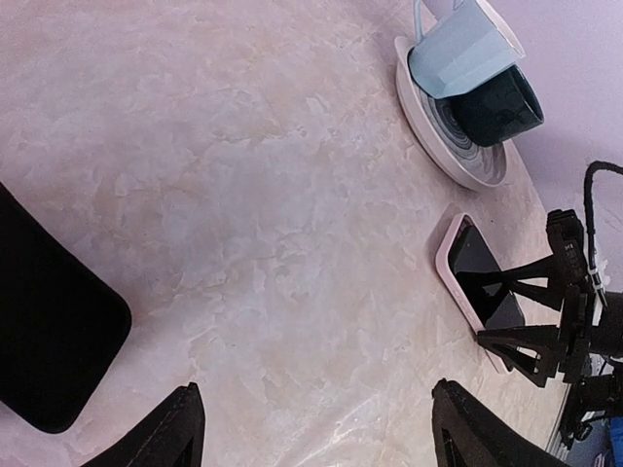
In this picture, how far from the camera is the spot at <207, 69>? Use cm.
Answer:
20.8
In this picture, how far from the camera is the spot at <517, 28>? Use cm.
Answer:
45.7
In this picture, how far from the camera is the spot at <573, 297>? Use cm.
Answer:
21.6
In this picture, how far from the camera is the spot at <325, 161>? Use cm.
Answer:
24.1
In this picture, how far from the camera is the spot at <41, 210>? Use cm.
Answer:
13.2
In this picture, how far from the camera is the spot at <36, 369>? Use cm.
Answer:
10.8
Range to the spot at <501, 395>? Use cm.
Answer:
28.8
